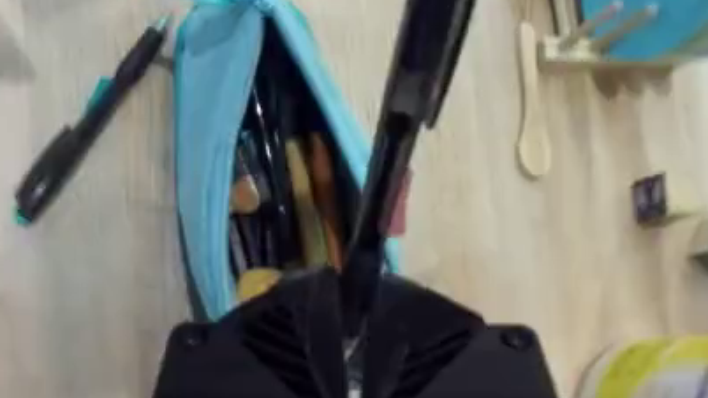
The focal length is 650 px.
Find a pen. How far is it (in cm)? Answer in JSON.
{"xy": [57, 162], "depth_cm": 33.5}
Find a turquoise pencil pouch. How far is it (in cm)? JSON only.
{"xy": [245, 25], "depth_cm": 28.7}
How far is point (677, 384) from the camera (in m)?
0.351
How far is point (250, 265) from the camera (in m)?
0.341
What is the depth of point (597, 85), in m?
0.472
